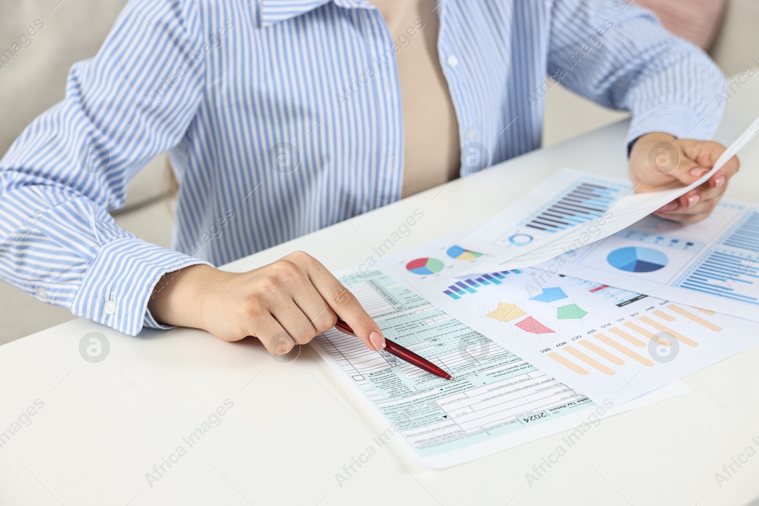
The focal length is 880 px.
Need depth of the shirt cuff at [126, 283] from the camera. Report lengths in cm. Around 74.3 cm
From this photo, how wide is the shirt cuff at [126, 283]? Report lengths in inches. Around 3.7 in
